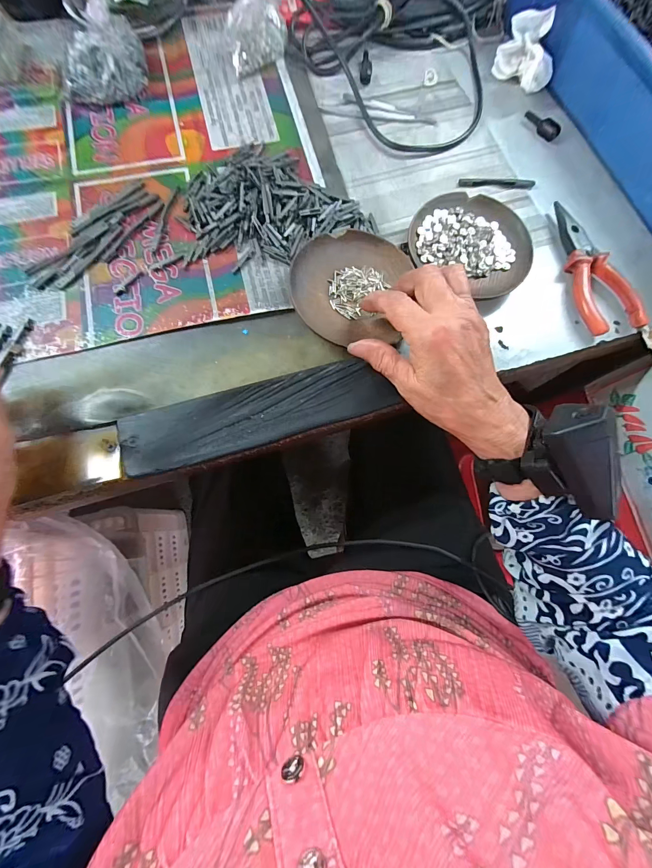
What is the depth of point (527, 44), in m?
0.34
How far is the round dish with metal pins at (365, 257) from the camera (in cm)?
28.6
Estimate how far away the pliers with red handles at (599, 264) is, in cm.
31.7
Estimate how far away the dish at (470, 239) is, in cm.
31.4
